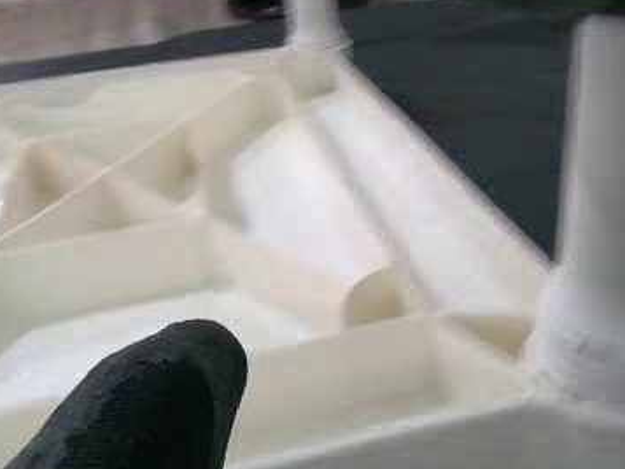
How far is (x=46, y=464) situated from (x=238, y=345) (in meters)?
0.038

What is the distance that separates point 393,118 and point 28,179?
21.4 cm

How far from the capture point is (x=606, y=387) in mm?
188

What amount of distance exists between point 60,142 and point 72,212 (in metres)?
0.106

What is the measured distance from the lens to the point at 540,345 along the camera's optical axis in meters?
0.203

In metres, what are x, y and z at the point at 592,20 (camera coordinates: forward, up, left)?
(0.155, 0.048, -0.063)

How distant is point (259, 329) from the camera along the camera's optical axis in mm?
295

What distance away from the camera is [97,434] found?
7.1 centimetres

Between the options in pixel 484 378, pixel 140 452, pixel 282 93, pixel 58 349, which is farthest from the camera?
pixel 282 93

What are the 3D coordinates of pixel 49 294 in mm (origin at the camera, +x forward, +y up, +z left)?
(329, -27, 113)

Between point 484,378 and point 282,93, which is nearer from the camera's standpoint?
point 484,378

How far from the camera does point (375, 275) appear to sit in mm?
262

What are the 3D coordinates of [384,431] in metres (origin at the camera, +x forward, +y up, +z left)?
(0.195, -0.055, -0.020)

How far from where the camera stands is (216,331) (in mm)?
97

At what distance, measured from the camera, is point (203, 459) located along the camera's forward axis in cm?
8.5

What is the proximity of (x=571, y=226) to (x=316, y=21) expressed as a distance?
1.466ft

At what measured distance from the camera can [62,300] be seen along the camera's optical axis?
0.329 metres

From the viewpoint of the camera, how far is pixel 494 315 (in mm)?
233

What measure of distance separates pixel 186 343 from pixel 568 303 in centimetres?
13.6

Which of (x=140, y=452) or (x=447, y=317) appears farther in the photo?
(x=447, y=317)

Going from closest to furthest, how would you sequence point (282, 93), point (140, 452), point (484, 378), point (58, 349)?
point (140, 452) → point (484, 378) → point (58, 349) → point (282, 93)

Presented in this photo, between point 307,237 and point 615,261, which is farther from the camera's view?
point 307,237

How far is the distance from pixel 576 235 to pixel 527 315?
5.5 centimetres
